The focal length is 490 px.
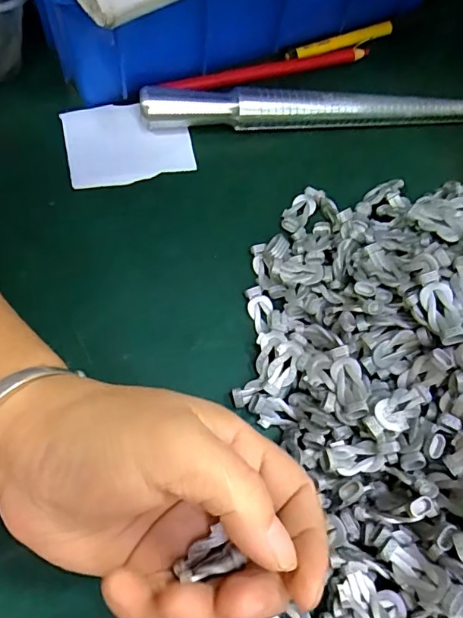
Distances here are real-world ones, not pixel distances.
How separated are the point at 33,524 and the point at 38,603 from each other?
63 millimetres

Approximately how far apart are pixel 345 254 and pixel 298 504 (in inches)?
5.18

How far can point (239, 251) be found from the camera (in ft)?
0.928

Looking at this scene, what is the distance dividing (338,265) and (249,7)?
0.159m

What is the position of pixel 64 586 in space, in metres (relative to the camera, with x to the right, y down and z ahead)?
(-0.071, 0.117, 0.209)

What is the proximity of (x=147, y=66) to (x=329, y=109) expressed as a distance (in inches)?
4.51

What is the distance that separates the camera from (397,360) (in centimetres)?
23.5

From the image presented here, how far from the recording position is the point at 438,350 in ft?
0.710

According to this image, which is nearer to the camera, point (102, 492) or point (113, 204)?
point (102, 492)

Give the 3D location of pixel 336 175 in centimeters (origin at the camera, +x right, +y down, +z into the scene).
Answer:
(6.5, -8.2, 30.3)

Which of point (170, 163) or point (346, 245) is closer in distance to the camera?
point (346, 245)

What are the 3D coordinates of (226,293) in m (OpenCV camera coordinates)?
(-0.003, -0.008, 0.272)

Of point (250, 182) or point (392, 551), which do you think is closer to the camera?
point (392, 551)

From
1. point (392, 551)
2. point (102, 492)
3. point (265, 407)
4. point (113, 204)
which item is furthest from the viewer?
point (113, 204)

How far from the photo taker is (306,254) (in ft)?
0.863

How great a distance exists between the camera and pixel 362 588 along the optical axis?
0.207m

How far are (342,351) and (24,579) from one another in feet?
0.556

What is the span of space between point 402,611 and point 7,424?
0.173 meters

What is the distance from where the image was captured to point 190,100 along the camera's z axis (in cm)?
30.5

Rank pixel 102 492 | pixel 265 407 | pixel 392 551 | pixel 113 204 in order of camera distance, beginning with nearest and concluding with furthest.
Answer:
pixel 102 492 < pixel 392 551 < pixel 265 407 < pixel 113 204

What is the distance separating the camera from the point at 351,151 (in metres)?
0.314

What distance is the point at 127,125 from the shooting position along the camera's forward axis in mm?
310

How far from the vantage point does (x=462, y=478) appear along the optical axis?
0.203 metres
